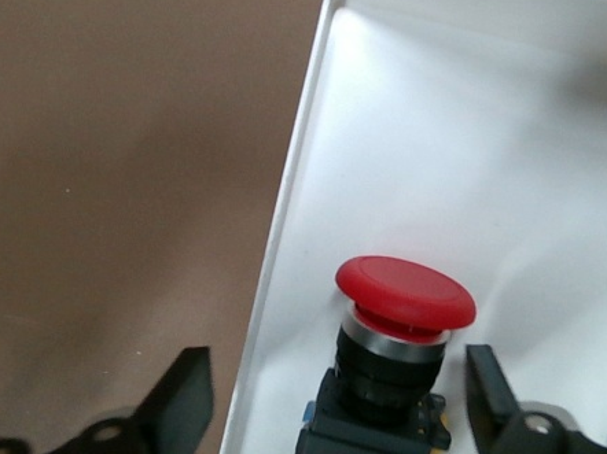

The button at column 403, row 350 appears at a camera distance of one hundred thirty-nine millimetres.
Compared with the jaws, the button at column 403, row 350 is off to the right.
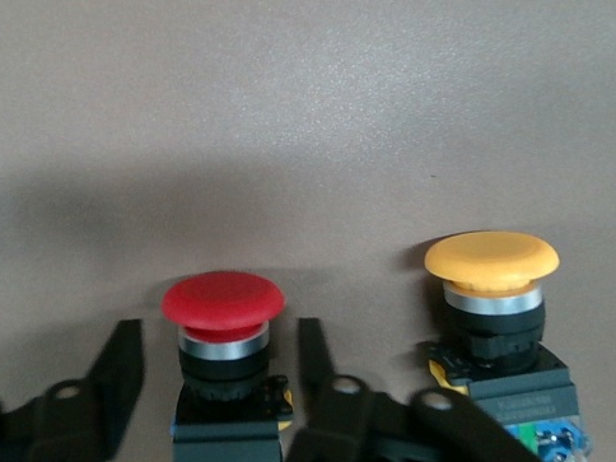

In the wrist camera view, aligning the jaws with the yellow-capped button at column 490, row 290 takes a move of eighty-four millimetres right and twenty-two millimetres up.
